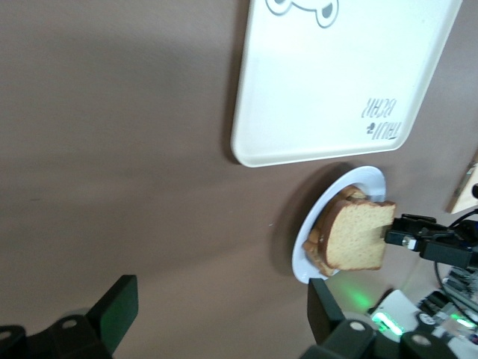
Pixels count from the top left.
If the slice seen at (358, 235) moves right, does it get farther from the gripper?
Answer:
Yes.
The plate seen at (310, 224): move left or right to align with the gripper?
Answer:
Left.
